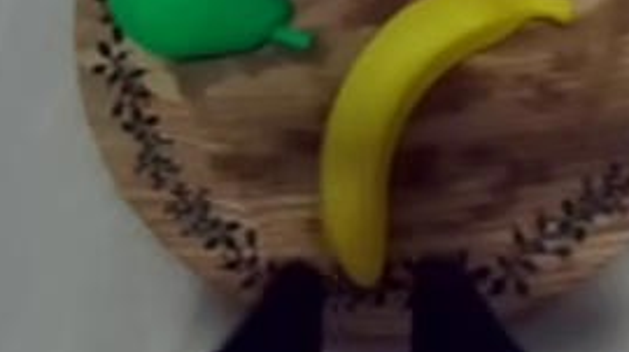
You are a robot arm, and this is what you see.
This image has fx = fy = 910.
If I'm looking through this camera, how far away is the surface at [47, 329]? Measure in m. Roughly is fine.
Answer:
about 0.43 meters
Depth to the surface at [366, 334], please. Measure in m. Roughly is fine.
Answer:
about 0.38 meters
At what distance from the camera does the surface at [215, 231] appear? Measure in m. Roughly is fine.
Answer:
about 0.40 meters
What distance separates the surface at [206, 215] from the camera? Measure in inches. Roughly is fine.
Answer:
about 16 inches
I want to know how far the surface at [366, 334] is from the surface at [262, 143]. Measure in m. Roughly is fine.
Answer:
about 0.10 meters
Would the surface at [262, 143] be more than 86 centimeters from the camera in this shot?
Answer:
nope
